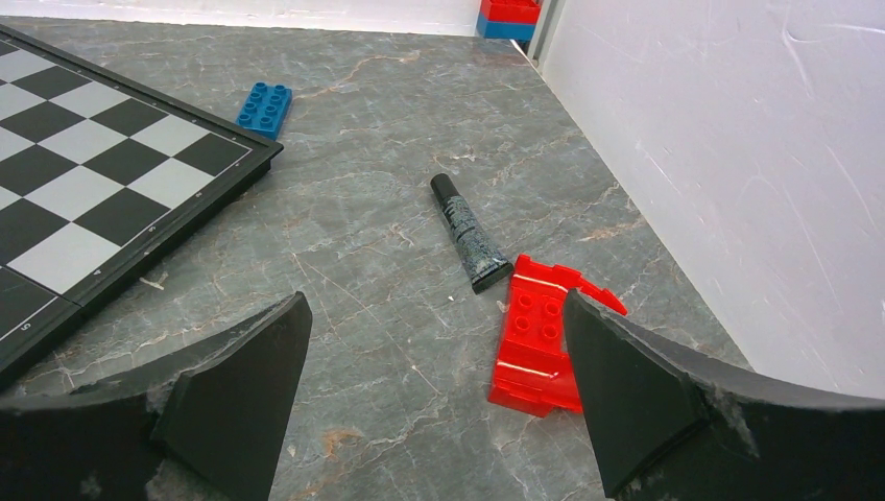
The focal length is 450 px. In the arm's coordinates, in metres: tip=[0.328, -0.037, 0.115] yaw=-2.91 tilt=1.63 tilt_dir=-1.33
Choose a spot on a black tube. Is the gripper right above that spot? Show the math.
Black tube: pixel (486, 265)
Where the gripper would land: (403, 426)
Offset right in the picture ≈ 0.046 m
Offset up in the picture ≈ 0.098 m
Picture right, in the arm's axes = (cos(yaw), sin(yaw)) = (cos(-2.91), sin(-2.91)) = (-0.973, -0.230)
Picture up, in the arm's axes = (-sin(yaw), cos(yaw)) = (0.230, -0.973)
Move = offset right * picture right + offset up * picture up = 0.046 * (-0.973, -0.230) + 0.098 * (0.230, -0.973) = (-0.022, -0.106) m
New position = tip + move = (0.328, -0.037) + (-0.022, -0.106) = (0.306, -0.143) m
Length of the move = sqrt((-0.022)^2 + (-0.106)^2) = 0.108 m
Lined up (within 0.02 m)? 0.108 >= 0.02, so no
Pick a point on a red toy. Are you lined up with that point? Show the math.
Red toy: pixel (532, 375)
Where the gripper would land: (403, 426)
Offset right in the picture ≈ 0.067 m
Offset up in the picture ≈ 0.026 m
Picture right, in the arm's axes = (cos(yaw), sin(yaw)) = (cos(-2.91), sin(-2.91)) = (-0.973, -0.230)
Picture up, in the arm's axes = (-sin(yaw), cos(yaw)) = (0.230, -0.973)
Move = offset right * picture right + offset up * picture up = 0.067 * (-0.973, -0.230) + 0.026 * (0.230, -0.973) = (-0.059, -0.041) m
New position = tip + move = (0.328, -0.037) + (-0.059, -0.041) = (0.269, -0.078) m
Length of the move = sqrt((-0.059)^2 + (-0.041)^2) = 0.072 m
Lined up (within 0.02 m)? 0.072 >= 0.02, so no
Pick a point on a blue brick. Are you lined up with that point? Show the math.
Blue brick: pixel (265, 106)
Where the gripper would land: (403, 426)
Offset right in the picture ≈ -0.128 m
Offset up in the picture ≈ 0.245 m
Picture right, in the arm's axes = (cos(yaw), sin(yaw)) = (cos(-2.91), sin(-2.91)) = (-0.973, -0.230)
Picture up, in the arm's axes = (-sin(yaw), cos(yaw)) = (0.230, -0.973)
Move = offset right * picture right + offset up * picture up = -0.128 * (-0.973, -0.230) + 0.245 * (0.230, -0.973) = (0.181, -0.209) m
New position = tip + move = (0.328, -0.037) + (0.181, -0.209) = (0.509, -0.246) m
Length of the move = sqrt(0.181^2 + (-0.209)^2) = 0.276 m
Lined up (within 0.02 m)? 0.276 >= 0.02, so no
